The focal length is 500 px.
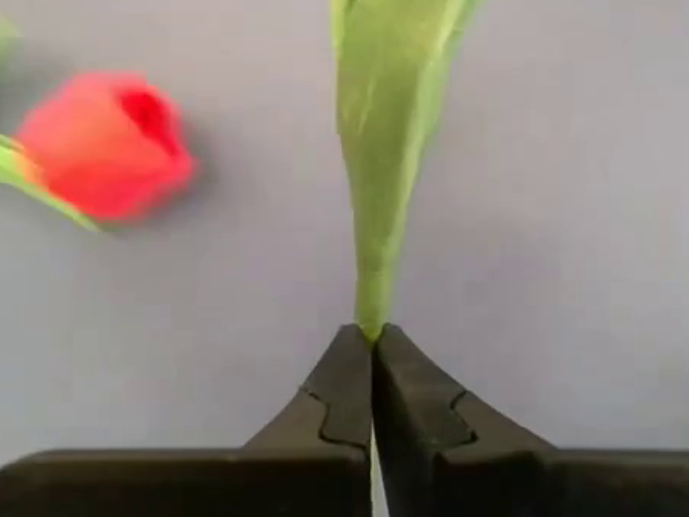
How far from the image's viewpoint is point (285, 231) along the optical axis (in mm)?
165

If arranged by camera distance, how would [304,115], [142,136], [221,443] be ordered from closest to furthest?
[142,136]
[304,115]
[221,443]

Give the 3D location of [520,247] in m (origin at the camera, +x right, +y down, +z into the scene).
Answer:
(0.055, -0.003, 0.157)

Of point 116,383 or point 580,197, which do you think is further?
point 116,383

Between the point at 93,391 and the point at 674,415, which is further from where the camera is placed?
the point at 93,391

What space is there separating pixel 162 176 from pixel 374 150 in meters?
0.074

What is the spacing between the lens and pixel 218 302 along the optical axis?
172mm

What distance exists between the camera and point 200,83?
6.31 inches

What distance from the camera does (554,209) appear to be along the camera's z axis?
0.503 ft

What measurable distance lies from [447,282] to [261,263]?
6.2 cm

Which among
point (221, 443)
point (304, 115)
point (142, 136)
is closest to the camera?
point (142, 136)

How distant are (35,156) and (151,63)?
4.9cm

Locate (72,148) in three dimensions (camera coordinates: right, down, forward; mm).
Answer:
(-78, -31, 138)

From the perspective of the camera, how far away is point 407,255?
0.161 m

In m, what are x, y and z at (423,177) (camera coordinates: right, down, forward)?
(0.025, -0.025, 0.157)

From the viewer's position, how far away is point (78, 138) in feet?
0.449

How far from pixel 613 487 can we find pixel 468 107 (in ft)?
0.438

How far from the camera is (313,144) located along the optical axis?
159 mm

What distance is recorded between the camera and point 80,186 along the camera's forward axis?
0.141 m

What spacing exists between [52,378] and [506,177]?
7.18 inches

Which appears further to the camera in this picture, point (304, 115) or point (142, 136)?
point (304, 115)

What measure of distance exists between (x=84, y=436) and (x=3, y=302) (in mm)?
61

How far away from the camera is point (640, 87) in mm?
145
